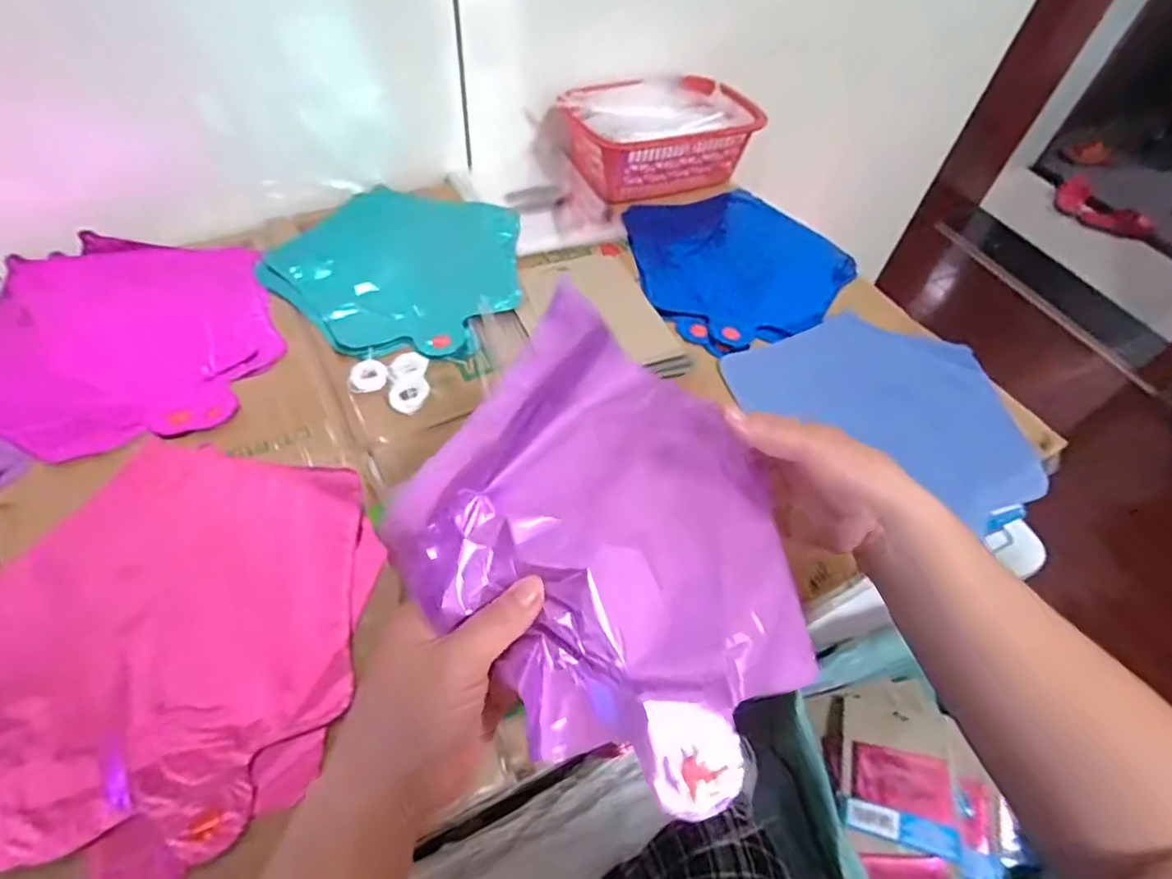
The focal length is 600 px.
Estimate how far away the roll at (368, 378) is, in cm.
47.7
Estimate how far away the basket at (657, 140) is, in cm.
68.5
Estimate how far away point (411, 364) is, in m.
0.482
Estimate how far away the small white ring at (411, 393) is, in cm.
46.6
